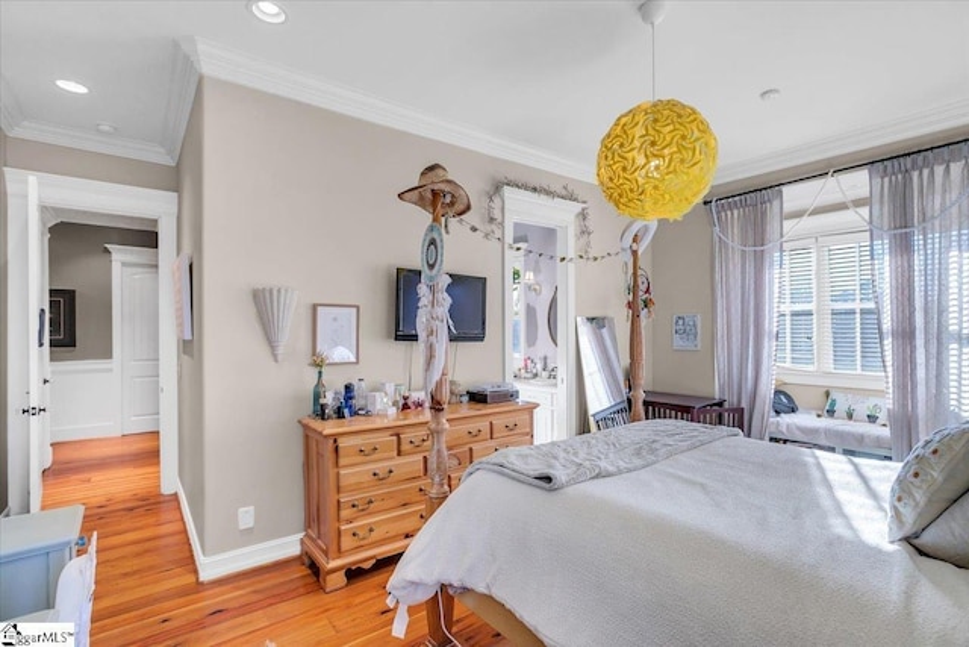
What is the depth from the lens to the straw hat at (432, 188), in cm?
204.1
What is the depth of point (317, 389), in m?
2.762
